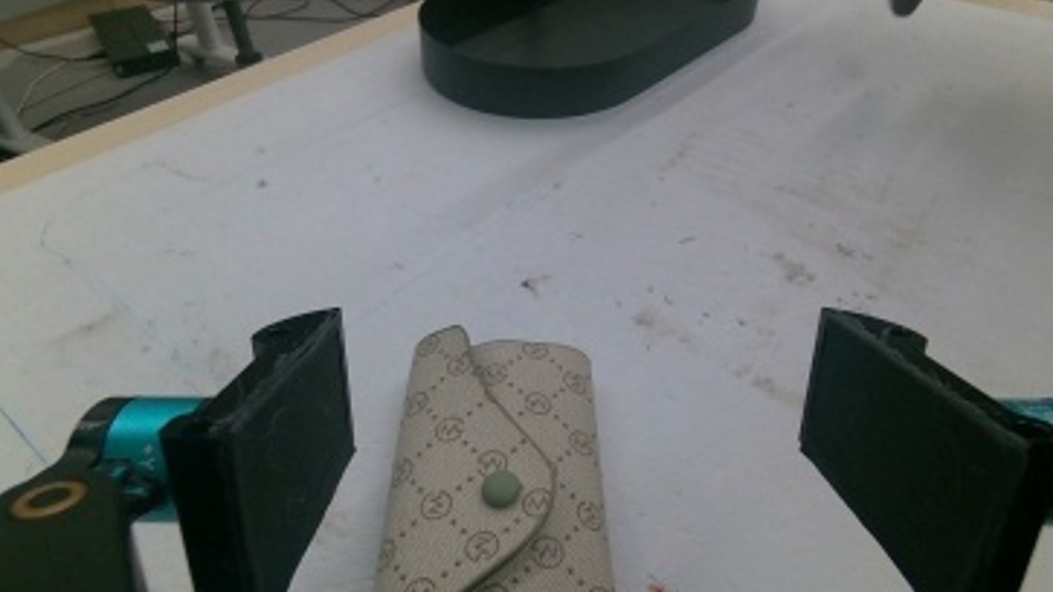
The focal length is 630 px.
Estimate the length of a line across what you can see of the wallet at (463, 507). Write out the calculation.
Physical size ≈ 5.9 cm
Edge pixels: (387, 507), (601, 507)
Size in the image = 601 - 387 = 214 px
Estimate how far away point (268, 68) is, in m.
0.44
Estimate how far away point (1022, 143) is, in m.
0.35
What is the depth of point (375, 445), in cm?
21.2
